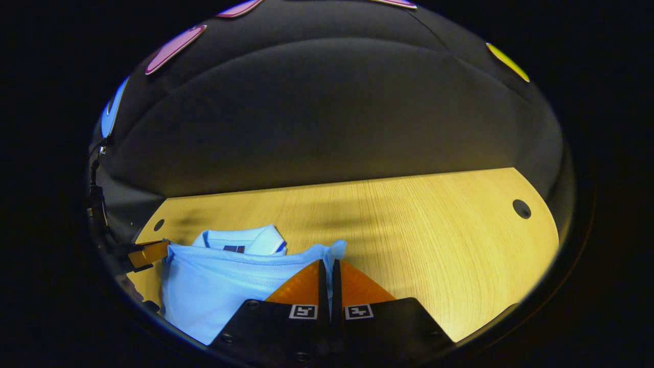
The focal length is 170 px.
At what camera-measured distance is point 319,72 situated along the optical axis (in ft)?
0.424

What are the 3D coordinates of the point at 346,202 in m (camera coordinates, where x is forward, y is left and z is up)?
(0.243, -0.029, -0.024)

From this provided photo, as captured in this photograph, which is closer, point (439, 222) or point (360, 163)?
point (439, 222)

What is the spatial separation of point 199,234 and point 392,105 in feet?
1.256

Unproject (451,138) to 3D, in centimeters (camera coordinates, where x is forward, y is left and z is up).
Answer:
(19.1, -19.4, 8.7)

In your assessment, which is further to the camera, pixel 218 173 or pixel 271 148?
pixel 218 173

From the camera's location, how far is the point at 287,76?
13.1cm

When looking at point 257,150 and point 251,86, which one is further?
point 257,150

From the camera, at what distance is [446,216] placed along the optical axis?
0.595 feet

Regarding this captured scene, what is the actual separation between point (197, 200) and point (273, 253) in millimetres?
294

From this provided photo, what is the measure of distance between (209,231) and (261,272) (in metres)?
0.147

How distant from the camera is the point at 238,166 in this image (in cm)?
24.8

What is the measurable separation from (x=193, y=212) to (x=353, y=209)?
0.348m

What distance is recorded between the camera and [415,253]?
0.506 ft

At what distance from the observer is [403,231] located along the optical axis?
0.181 m

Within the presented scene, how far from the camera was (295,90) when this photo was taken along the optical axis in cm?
14.7

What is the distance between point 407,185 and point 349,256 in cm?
16.1

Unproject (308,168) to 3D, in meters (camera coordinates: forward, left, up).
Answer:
(0.258, 0.030, 0.035)

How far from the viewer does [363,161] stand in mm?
245

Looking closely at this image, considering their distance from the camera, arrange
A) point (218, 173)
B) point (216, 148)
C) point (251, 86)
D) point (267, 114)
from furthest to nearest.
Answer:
1. point (218, 173)
2. point (216, 148)
3. point (267, 114)
4. point (251, 86)

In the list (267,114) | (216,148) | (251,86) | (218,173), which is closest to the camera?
(251,86)

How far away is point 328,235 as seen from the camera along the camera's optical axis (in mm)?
200

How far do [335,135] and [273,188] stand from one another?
0.572ft
